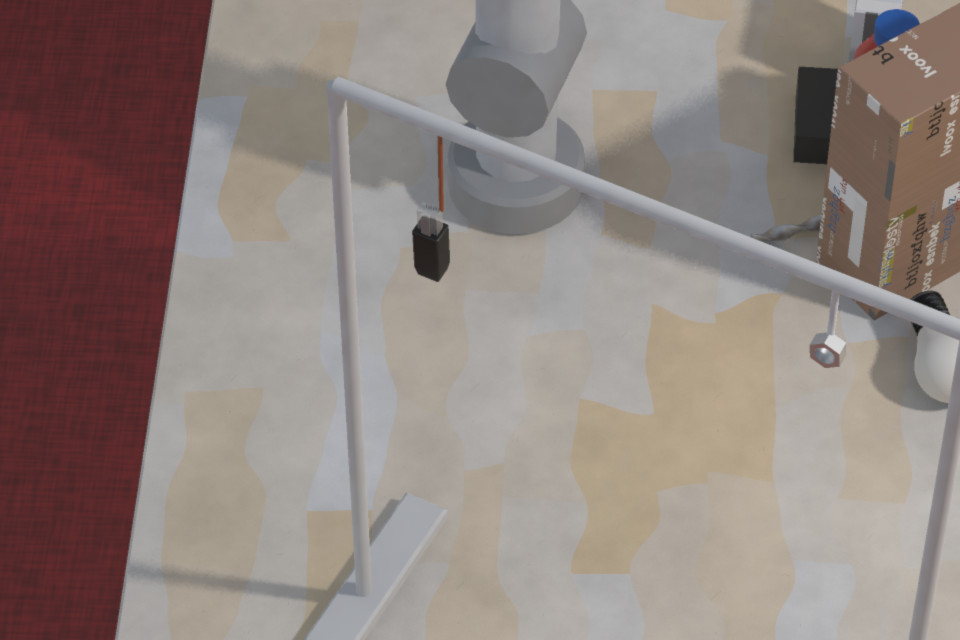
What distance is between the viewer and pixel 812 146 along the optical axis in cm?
222.4

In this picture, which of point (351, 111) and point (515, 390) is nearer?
point (515, 390)

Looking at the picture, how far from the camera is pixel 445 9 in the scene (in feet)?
7.667

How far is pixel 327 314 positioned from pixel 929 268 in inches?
15.80

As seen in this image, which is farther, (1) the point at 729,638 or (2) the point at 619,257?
(2) the point at 619,257

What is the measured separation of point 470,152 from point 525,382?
0.592 ft

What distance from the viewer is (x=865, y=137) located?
6.705 ft

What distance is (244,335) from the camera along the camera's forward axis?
84.22 inches

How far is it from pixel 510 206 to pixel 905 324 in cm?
27.5

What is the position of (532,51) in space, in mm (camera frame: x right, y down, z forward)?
(34, -174, 2087)

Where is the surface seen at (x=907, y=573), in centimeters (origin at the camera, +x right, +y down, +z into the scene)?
(26.7, 15.8, 201.2)

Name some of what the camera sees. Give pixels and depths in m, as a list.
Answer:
- block [814, 114]: 2.231 m
- bulb [934, 352]: 2.071 m

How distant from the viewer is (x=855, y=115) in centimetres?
204.2

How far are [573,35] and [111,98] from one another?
1.269 m

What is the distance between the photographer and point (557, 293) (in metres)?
2.162

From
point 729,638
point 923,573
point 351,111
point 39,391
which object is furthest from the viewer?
point 39,391

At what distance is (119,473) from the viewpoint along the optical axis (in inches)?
118.04

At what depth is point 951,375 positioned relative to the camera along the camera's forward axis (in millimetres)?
2065
